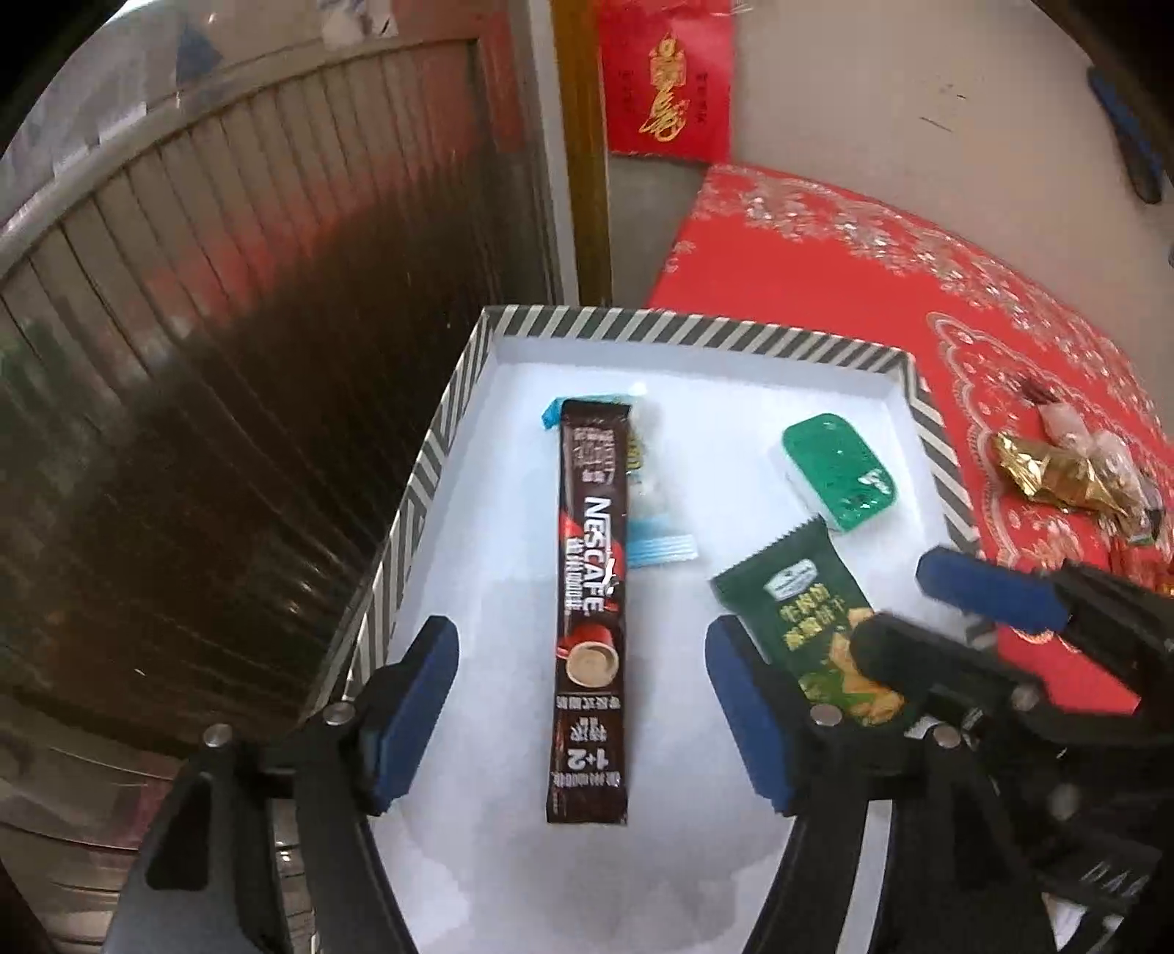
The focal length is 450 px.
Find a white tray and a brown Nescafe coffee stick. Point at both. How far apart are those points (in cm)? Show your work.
White tray: pixel (478, 869), depth ≈ 11.3 cm
Brown Nescafe coffee stick: pixel (588, 776), depth ≈ 12.5 cm
Difference across the image ≈ 5.2 cm
Depth difference = 12.5 − 11.3 = 1.2 cm
Total distance = √(difference across the image² + depth difference²) = √(5.2² + 1.2²) = 5.3 cm
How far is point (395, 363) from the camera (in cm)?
35.8
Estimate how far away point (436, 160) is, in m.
0.301
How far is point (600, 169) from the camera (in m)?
0.514
